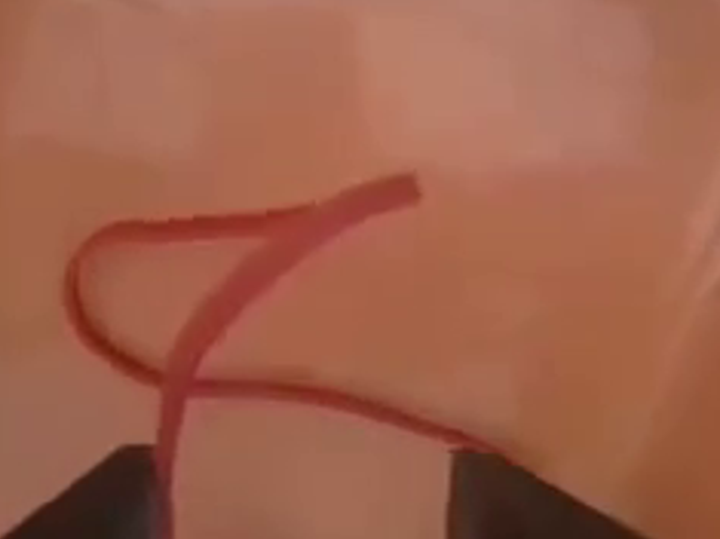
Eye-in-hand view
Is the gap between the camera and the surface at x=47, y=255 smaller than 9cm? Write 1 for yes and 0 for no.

0

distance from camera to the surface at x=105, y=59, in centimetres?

14.2cm

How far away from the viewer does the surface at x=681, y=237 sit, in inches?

6.0in

